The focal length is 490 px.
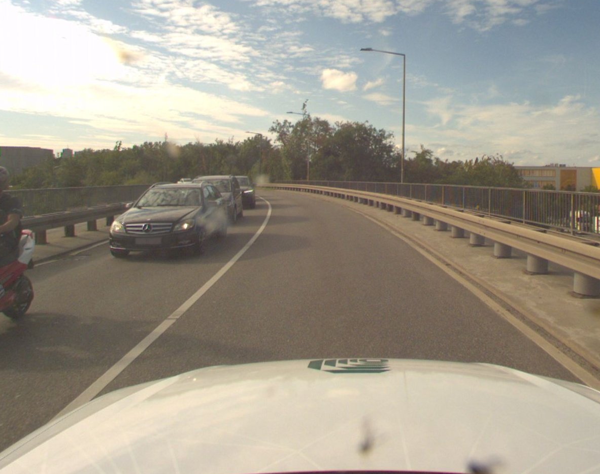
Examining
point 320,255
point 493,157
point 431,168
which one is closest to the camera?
point 320,255

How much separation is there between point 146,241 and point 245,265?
2.17m

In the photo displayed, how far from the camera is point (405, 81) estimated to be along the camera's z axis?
89.7 ft

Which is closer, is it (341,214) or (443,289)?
(443,289)

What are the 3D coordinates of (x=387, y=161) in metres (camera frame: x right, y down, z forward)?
(10.22, -8.63, 56.03)

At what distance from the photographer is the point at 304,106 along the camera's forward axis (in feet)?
207

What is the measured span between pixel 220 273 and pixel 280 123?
206ft

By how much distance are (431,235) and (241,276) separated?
5.16m

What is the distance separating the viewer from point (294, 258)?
9328 millimetres

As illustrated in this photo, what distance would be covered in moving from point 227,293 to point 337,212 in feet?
45.1

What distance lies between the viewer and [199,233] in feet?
32.7

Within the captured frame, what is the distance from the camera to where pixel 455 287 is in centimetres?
649

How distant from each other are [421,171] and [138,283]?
5903cm

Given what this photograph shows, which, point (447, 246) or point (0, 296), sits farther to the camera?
point (447, 246)

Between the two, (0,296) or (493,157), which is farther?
(493,157)

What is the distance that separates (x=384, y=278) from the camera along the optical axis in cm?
720

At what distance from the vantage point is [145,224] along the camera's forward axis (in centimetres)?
968

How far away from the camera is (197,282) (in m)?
7.50

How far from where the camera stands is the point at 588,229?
1012cm

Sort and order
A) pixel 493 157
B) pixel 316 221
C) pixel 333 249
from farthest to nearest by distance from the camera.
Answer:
1. pixel 493 157
2. pixel 316 221
3. pixel 333 249

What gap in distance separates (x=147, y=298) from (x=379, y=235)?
6.68 metres

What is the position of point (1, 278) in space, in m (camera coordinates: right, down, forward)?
(-3.04, 0.40, 5.46)

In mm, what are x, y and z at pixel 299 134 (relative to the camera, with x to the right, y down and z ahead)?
(65, -13147, 63029)
